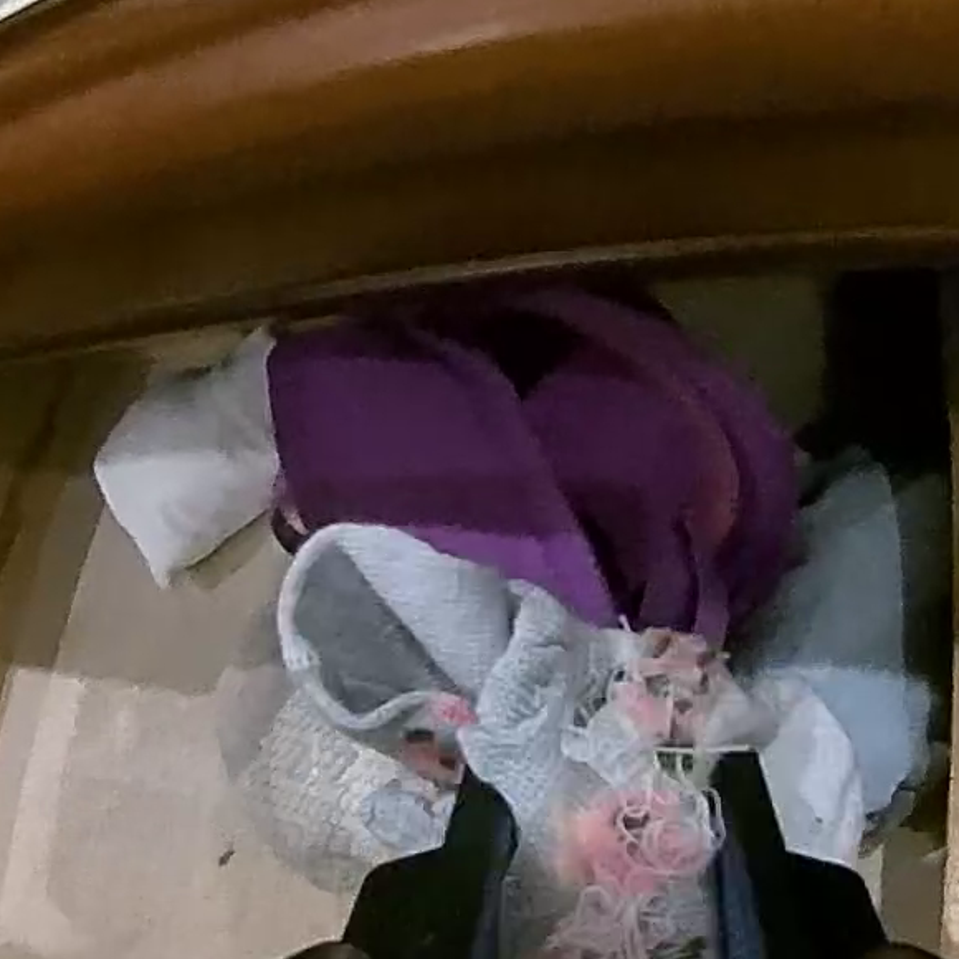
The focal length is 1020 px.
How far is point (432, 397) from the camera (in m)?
0.181
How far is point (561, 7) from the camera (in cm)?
8.4
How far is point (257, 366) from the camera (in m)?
0.311
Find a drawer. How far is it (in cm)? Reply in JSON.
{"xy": [33, 827], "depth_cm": 31.6}
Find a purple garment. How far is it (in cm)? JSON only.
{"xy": [521, 432], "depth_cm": 17.5}
